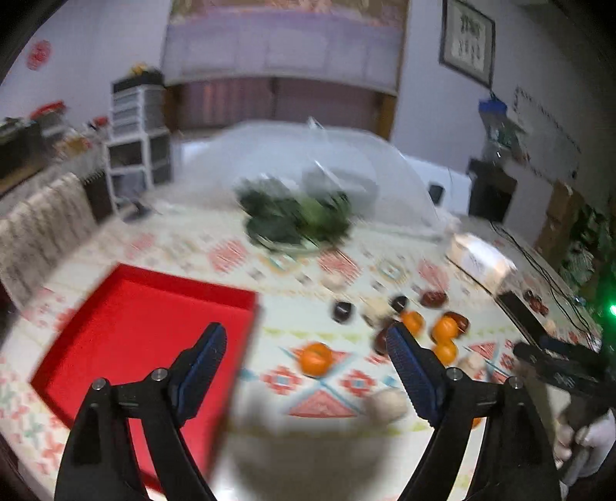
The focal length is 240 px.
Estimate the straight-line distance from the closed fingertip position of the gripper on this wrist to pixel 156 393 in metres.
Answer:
0.089

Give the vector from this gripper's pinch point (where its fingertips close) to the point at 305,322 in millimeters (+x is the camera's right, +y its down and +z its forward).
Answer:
(-2, 40, 149)

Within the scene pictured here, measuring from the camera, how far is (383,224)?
1.652 ft

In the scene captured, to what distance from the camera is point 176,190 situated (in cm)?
48.0

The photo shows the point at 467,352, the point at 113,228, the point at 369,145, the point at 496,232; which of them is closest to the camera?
the point at 467,352

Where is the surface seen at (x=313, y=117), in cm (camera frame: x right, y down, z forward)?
(4.2, -92.4, 133.9)

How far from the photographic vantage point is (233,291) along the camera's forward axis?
266mm

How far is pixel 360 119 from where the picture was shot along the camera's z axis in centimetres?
134.4

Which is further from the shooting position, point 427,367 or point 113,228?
point 113,228

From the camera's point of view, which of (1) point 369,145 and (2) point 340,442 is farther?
(1) point 369,145

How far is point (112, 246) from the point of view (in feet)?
1.153

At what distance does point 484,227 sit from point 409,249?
49.4 centimetres

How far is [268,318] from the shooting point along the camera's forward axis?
27.8 cm

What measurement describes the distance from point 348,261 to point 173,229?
350 millimetres

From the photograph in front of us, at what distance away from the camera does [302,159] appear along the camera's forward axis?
536 millimetres

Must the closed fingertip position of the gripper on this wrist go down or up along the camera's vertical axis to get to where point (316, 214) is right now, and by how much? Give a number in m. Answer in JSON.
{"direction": "up", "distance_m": 0.112}

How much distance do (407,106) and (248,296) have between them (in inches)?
59.45

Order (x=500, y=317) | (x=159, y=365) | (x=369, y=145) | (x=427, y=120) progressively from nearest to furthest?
(x=159, y=365) < (x=500, y=317) < (x=369, y=145) < (x=427, y=120)

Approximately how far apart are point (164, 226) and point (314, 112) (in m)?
1.301

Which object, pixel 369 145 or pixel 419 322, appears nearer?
pixel 419 322

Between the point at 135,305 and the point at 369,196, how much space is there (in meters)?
0.475

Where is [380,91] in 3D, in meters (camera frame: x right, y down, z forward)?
(0.445, -1.021, 1.117)

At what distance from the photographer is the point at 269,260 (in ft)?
1.229

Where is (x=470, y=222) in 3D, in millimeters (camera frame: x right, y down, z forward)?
(577, -131, 684)

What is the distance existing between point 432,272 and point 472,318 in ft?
0.398

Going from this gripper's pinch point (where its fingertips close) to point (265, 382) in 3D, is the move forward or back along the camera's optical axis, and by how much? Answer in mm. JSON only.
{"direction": "forward", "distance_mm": 78}

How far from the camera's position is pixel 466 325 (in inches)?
10.18
